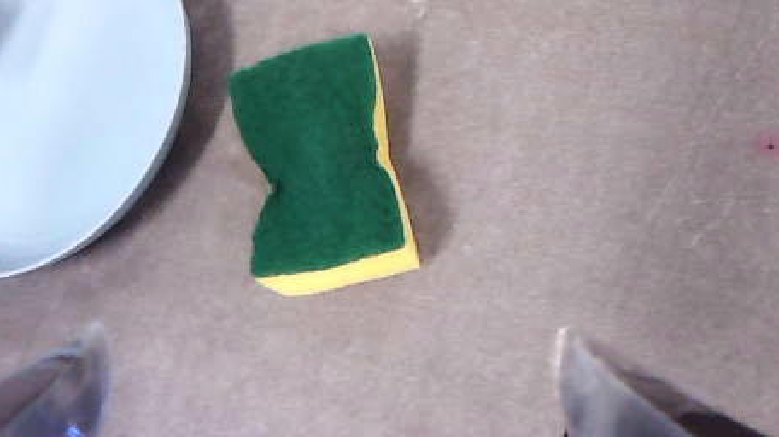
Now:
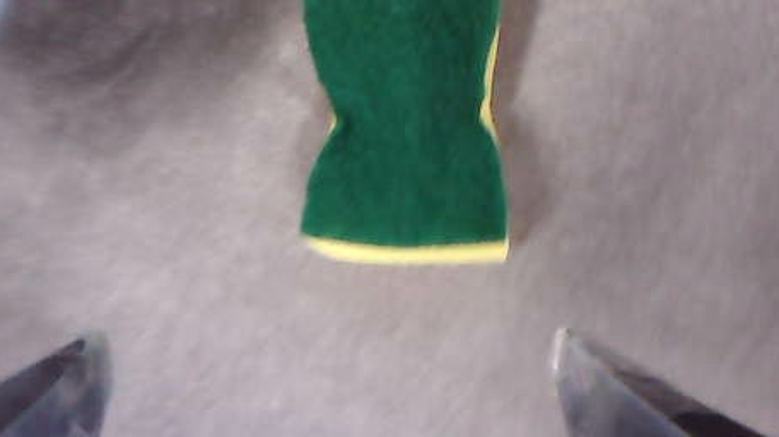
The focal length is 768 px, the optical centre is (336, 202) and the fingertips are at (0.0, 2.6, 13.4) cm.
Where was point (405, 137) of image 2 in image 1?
[317, 184]
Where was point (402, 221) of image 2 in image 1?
[323, 245]
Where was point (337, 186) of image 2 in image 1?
[274, 233]
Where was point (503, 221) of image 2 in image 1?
[401, 230]
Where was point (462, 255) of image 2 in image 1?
[378, 266]
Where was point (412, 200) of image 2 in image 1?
[329, 228]
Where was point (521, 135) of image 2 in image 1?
[419, 173]
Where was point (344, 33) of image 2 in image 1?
[263, 120]
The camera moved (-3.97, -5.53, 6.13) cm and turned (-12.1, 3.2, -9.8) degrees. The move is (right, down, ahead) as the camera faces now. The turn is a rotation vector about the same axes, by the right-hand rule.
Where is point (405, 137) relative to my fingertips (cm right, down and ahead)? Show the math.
In image 1: (317, 184)
Lens distortion: small
Without the rotation = (317, 184) rotated by (12.1, -3.2, 9.8) degrees = (291, 12)
Disparity in y = 12 − 137 = -125 px
Pixels from centre = 12 − 202 = -190 px
Depth = (focal length × move down − pixels from centre × move ahead) ÷ disparity = (768 × (-5.53) − (-190) × 6.13) ÷ (-125) = (-4247.04 − (-1164.7)) ÷ (-125) = -3082.34 ÷ (-125) = 24.7 cm
Right of the camera = (x − centre x) × depth ÷ focal length = (405 − 336) × 24.7 ÷ 768 = 2.2 cm
Down from the camera = (y − centre y) × depth ÷ focal length = (137 − 202) × 24.7 ÷ 768 = -2.1 cm
Offset = (right, down, depth) − fingertips = (2.2, -2.1, 24.7) − (0.0, 2.6, 13.4) = (2.2, -4.7, 11.3) cm
Would closing now pinch that exact spot? no
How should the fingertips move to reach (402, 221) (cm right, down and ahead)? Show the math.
In image 1: (323, 245)
Lens distortion: small
Without the rotation = (323, 245) rotated by (12.1, -3.2, 9.8) degrees = (286, 76)
Disparity in y = 76 − 221 = -145 px
Pixels from centre = 76 − 202 = -126 px
Depth = (focal length × move down − pixels from centre × move ahead) ÷ disparity = (768 × (-5.53) − (-126) × 6.13) ÷ (-145) = (-4247.04 − (-772.38)) ÷ (-145) = -3474.66 ÷ (-145) = 24.0 cm
Right of the camera = (x − centre x) × depth ÷ focal length = (402 − 336) × 24.0 ÷ 768 = 2.1 cm
Down from the camera = (y − centre y) × depth ÷ focal length = (221 − 202) × 24.0 ÷ 768 = 0.6 cm
Offset = (right, down, depth) − fingertips = (2.1, 0.6, 24.0) − (0.0, 2.6, 13.4) = (2.1, -2.0, 10.6) cm
Would closing now pinch that exact spot? no
